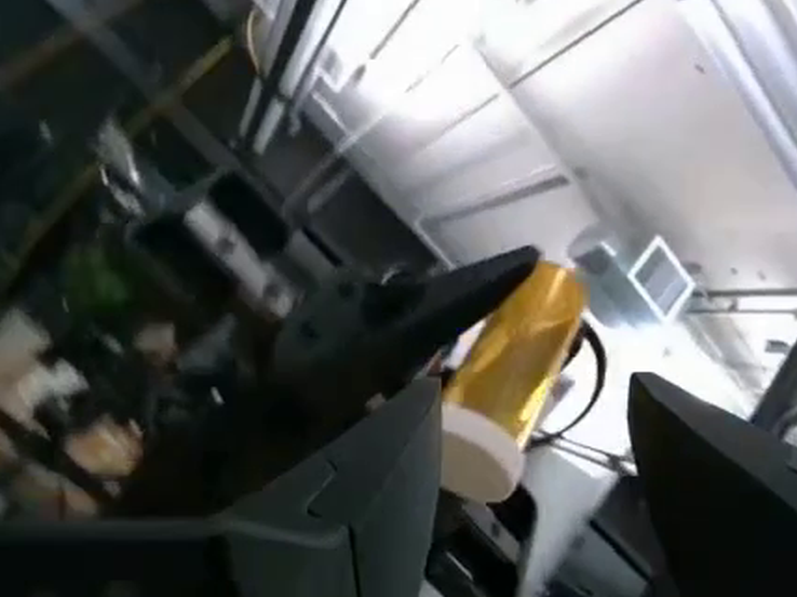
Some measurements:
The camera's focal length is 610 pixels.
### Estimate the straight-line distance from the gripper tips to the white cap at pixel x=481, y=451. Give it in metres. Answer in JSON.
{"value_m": 0.019}

